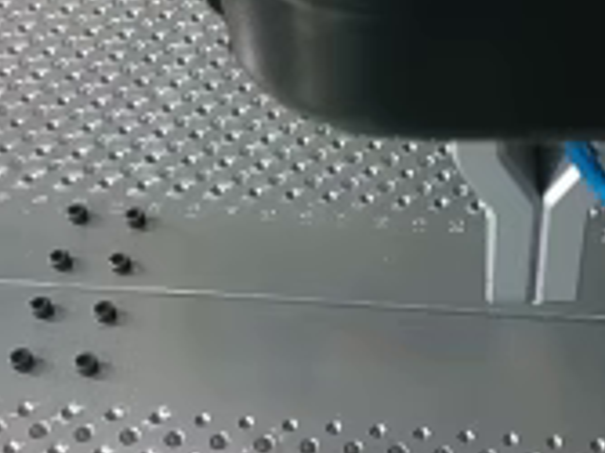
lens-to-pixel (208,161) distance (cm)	62
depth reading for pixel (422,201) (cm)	59
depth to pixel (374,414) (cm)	50
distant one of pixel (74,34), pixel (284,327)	pixel (74,34)
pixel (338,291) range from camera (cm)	55
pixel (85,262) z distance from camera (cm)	58
